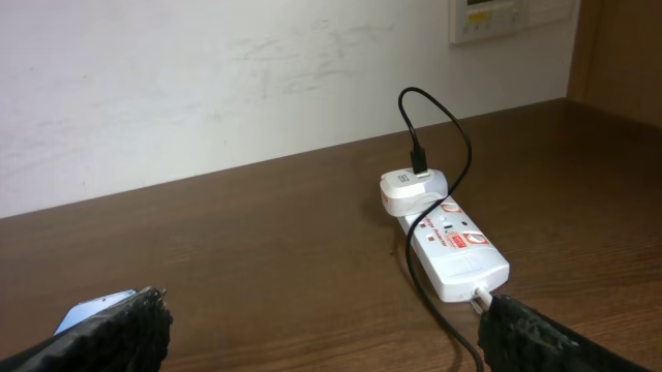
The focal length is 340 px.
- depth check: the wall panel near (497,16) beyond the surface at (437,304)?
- Yes
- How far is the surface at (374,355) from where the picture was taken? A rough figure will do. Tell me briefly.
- The depth is 10 inches.
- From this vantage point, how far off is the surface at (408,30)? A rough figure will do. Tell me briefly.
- That's 22 inches.
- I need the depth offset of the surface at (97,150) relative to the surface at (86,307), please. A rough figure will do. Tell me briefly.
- It's 9 inches deeper.
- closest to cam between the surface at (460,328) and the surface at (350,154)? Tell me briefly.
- The surface at (460,328).
